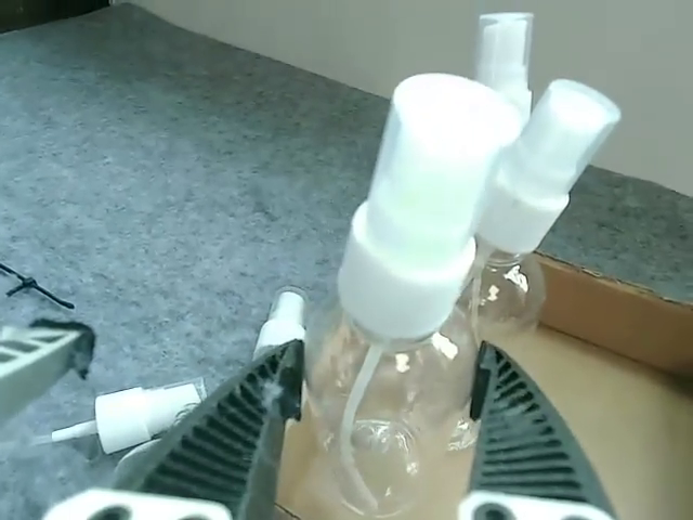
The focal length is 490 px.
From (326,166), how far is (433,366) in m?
0.274

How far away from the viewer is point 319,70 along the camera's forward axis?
18.62 inches

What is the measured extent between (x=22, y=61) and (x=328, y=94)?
0.298 meters

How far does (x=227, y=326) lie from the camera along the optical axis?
0.245 meters

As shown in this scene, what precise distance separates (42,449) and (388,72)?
1.210 ft

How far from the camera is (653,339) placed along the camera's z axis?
227mm

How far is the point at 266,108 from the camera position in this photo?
415 mm

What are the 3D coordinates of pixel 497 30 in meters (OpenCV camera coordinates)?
(0.045, -0.075, 0.161)

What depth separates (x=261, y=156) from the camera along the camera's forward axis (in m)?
0.361

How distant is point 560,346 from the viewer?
0.243 m

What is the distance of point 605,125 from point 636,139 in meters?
0.276

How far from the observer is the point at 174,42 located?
510 millimetres

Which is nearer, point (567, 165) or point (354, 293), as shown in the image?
point (354, 293)

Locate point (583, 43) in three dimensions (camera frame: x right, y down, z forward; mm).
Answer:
(152, -147, 331)

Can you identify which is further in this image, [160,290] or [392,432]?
[160,290]

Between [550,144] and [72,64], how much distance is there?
1.625ft

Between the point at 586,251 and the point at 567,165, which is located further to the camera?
the point at 586,251

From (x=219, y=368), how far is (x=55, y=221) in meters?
0.158

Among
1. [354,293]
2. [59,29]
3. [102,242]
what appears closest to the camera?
[354,293]

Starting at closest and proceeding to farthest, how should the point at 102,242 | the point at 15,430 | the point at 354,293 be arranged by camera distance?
the point at 354,293 < the point at 15,430 < the point at 102,242

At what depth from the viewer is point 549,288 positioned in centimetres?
24.1

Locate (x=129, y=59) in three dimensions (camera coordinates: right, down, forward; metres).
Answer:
(-0.223, -0.196, 0.477)

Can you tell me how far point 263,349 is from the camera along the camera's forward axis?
0.211 m
